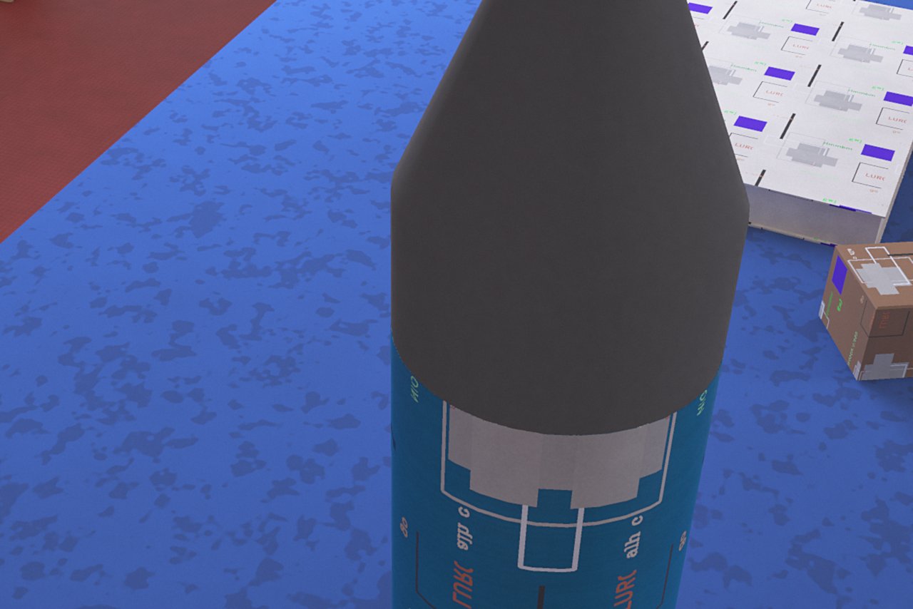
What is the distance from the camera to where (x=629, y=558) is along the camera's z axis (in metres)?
0.295

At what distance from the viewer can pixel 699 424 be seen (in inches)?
11.25

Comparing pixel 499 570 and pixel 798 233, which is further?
pixel 798 233

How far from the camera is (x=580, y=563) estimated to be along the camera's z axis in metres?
0.290

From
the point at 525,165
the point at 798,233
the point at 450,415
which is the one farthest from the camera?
the point at 798,233

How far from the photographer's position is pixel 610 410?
264 millimetres

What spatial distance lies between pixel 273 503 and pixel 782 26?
443mm

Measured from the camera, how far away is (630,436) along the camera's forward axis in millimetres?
270

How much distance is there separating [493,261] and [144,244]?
36.9cm

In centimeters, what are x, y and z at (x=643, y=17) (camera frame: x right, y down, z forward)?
(3.4, -5.2, 23.6)

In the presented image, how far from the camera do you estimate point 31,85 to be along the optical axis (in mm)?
2092

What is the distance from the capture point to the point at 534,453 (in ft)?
0.887

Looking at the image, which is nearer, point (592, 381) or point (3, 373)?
point (592, 381)

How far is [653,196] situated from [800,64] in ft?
1.624

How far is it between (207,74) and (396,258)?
1.576ft

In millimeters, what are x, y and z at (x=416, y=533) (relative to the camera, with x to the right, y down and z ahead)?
(-9, 54, 307)

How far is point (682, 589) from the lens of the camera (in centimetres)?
43.0

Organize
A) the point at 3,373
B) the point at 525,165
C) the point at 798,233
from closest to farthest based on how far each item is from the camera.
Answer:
the point at 525,165, the point at 3,373, the point at 798,233

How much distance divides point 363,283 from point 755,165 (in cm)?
19.6

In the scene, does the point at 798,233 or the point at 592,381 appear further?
the point at 798,233

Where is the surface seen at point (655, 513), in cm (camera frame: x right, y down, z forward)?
(4.4, 4.7, 29.0)

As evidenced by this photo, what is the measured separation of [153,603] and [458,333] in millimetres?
207

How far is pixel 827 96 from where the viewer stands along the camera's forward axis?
0.673 metres
